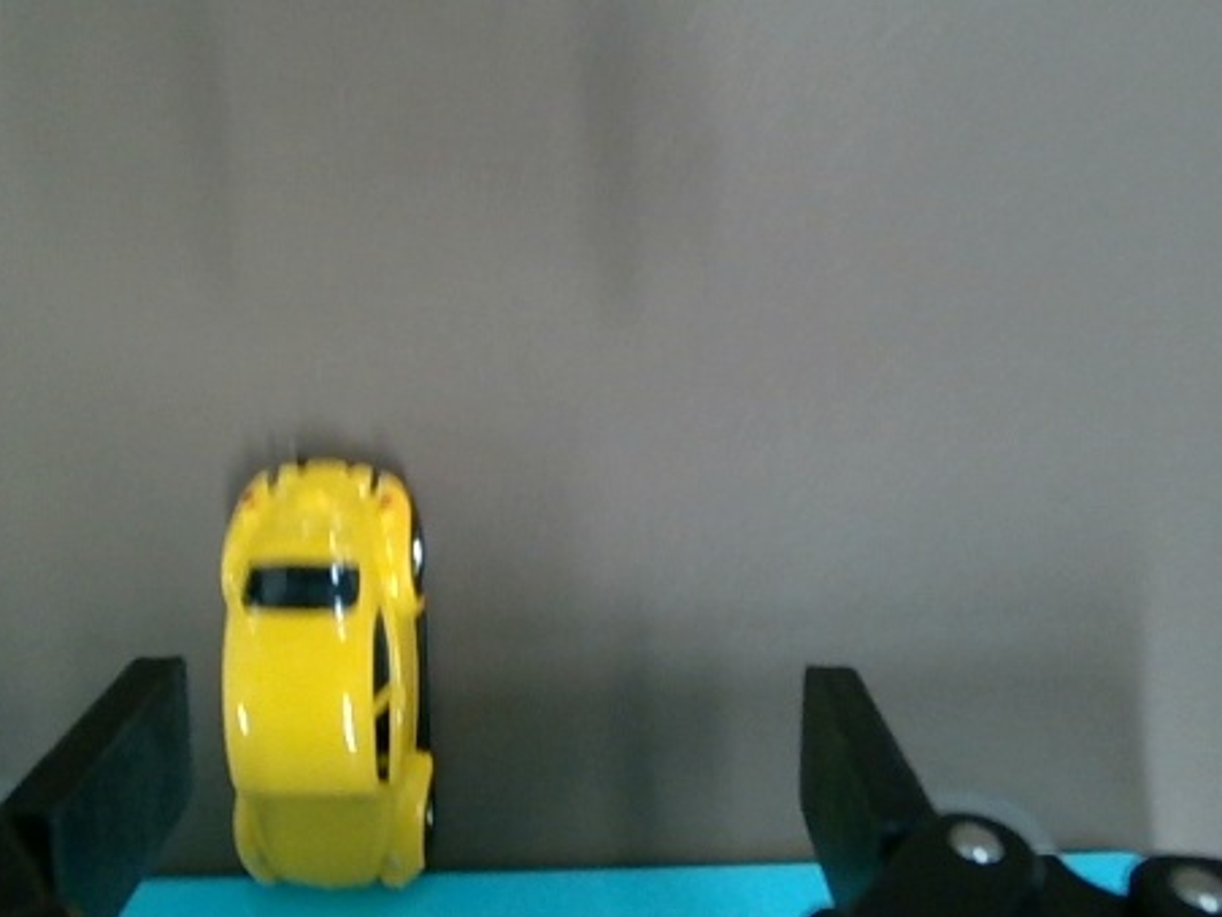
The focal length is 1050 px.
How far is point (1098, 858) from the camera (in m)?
0.27
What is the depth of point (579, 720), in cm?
26.7
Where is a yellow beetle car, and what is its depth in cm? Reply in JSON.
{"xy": [325, 696], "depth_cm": 22.8}
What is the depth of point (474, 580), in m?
0.26
